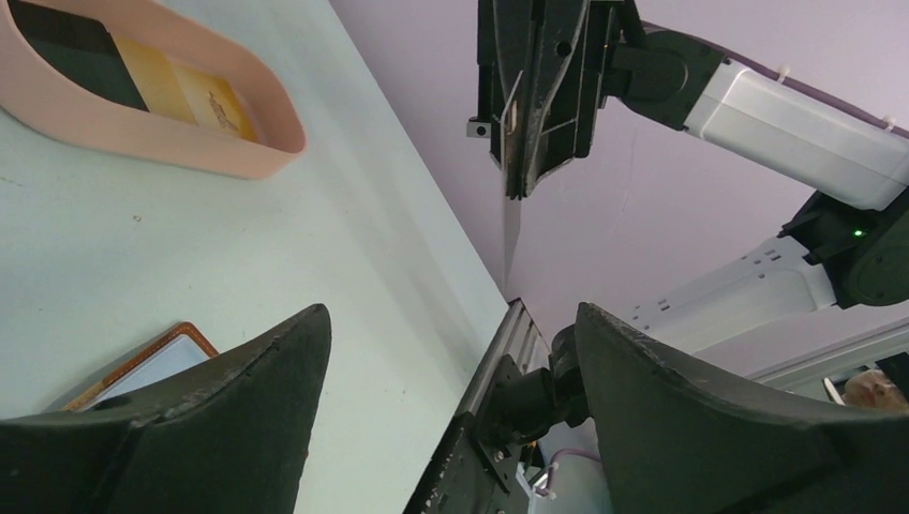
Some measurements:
Operator: Relative to the black card at x=75, y=54, does the gripper go toward or away from it when sliding slightly right in the camera's view?
Robot: away from
Operator: Trimming one side off the image so that the black card at x=75, y=54 stays in, which side goes, the left or right?
Robot: right
